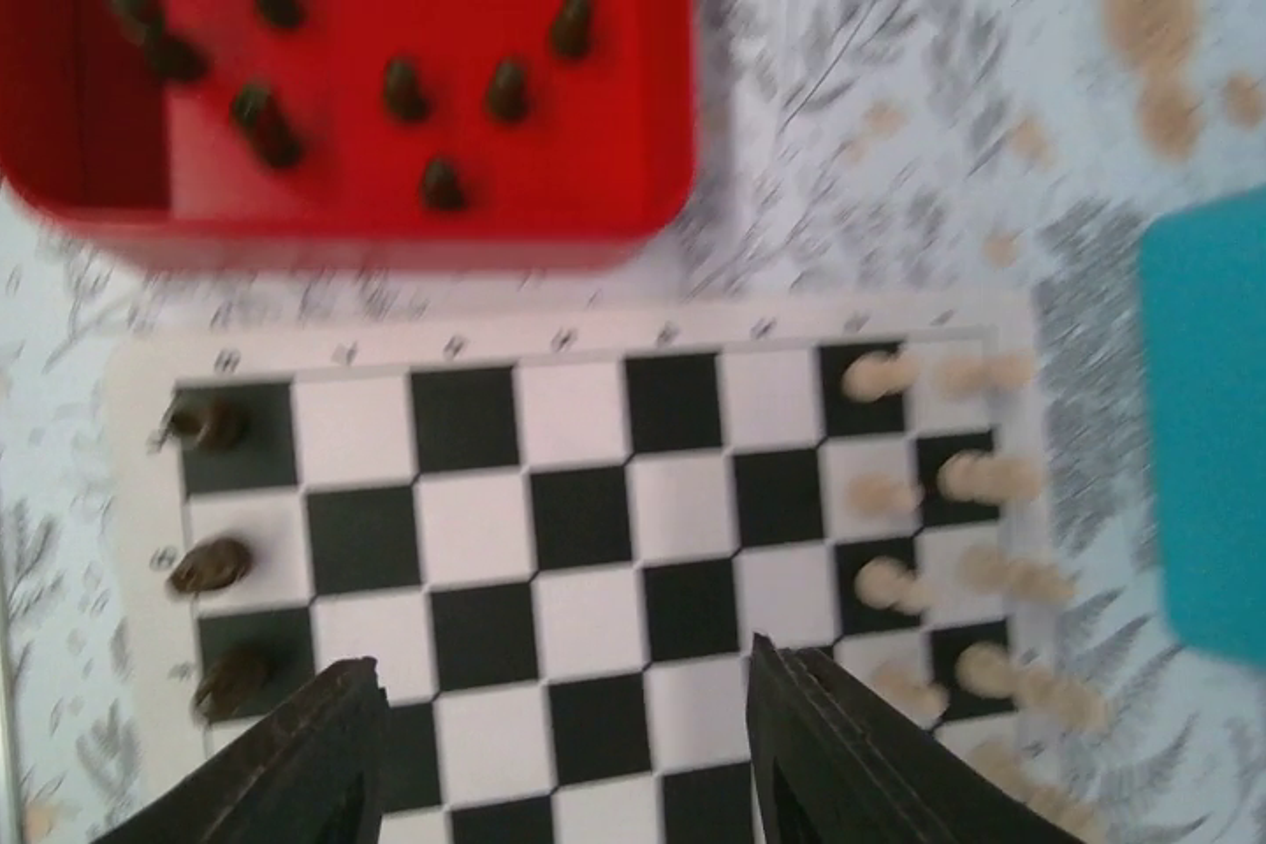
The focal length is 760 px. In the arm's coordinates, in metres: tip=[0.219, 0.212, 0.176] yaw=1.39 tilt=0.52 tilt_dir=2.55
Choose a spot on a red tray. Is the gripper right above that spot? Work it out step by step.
Red tray: pixel (129, 159)
Going straight down, the gripper lands at: (482, 545)
Error right in the image ≈ -0.111 m
Error up in the image ≈ 0.126 m
Image right, in the arm's axes = (cos(yaw), sin(yaw)) = (cos(1.39), sin(1.39)) = (0.180, 0.984)
Image up, in the arm's axes = (-sin(yaw), cos(yaw)) = (-0.984, 0.180)
Move = error right × image right + error up × image up = -0.111 × (0.180, 0.984) + 0.126 × (-0.984, 0.180) = (-0.144, -0.087) m
Target = tip + move = (0.219, 0.212) + (-0.144, -0.087) = (0.075, 0.125) m
Distance to move = √((-0.144)² + (-0.087)²) = 0.168 m
Lined up (within 0.02 m)? 0.168 ≥ 0.02, so no
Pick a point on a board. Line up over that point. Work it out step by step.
Board: pixel (526, 496)
Going straight down, the gripper lands at: (482, 545)
Error right in the image ≈ 0.015 m
Error up in the image ≈ 0.016 m
Image right, in the arm's axes = (cos(yaw), sin(yaw)) = (cos(1.39), sin(1.39)) = (0.180, 0.984)
Image up, in the arm's axes = (-sin(yaw), cos(yaw)) = (-0.984, 0.180)
Move = error right × image right + error up × image up = 0.015 × (0.180, 0.984) + 0.016 × (-0.984, 0.180) = (-0.013, 0.018) m
Target = tip + move = (0.219, 0.212) + (-0.013, 0.018) = (0.206, 0.230) m
Distance to move = √((-0.013)² + 0.018²) = 0.022 m
Lined up already (within 0.02 m)? 0.022 ≥ 0.02, so no
